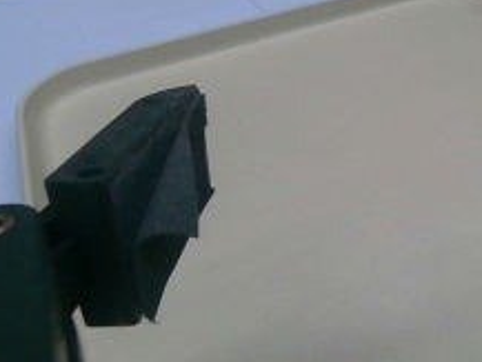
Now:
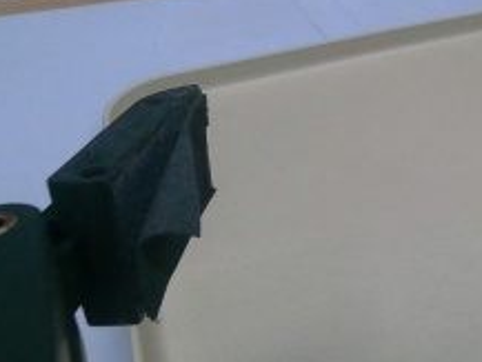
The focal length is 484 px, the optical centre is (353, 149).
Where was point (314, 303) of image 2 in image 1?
[245, 291]
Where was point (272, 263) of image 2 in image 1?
[201, 252]
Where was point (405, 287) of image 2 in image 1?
[340, 267]
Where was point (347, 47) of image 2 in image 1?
[283, 21]
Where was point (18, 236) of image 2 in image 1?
on the gripper
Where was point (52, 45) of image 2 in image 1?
out of view
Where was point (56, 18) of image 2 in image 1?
out of view
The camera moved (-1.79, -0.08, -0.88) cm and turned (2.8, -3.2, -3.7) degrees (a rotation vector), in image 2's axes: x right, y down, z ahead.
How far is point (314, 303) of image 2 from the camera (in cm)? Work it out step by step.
Same point in image 1: (245, 291)
Lens distortion: small
With the camera's turn undone = (245, 291) rotated by (-2.8, 3.2, 3.7) degrees = (262, 309)
Disparity in x = 262 - 314 = -52 px
Pixels from centre = 262 - 353 = -91 px
Depth = (focal length * move right - pixels from centre * move ahead) / disparity = (484 * (-1.79) - (-91) * (-0.88)) / (-52) = (-866.36 - 80.08) / (-52) = -946.44 / (-52) = 18.2 cm
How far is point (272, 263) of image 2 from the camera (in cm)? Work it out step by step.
Same point in image 1: (201, 252)
Lens distortion: small
With the camera's turn undone = (201, 252) rotated by (-2.8, 3.2, 3.7) degrees = (222, 266)
Disparity in x = 222 - 272 = -50 px
Pixels from centre = 222 - 353 = -131 px
Depth = (focal length * move right - pixels from centre * move ahead) / disparity = (484 * (-1.79) - (-131) * (-0.88)) / (-50) = (-866.36 - 115.28) / (-50) = -981.64 / (-50) = 19.6 cm
